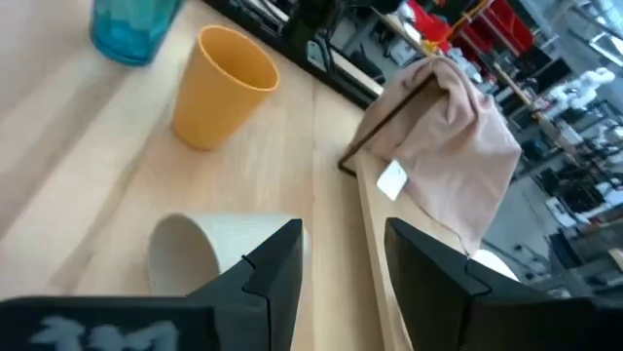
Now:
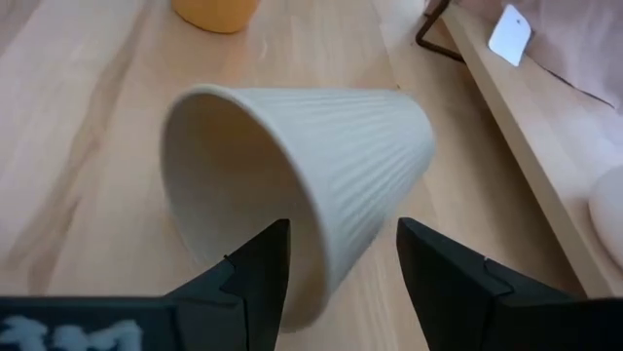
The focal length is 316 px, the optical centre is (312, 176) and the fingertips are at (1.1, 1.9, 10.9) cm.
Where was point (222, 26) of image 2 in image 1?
[201, 145]
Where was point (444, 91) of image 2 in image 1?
[347, 205]
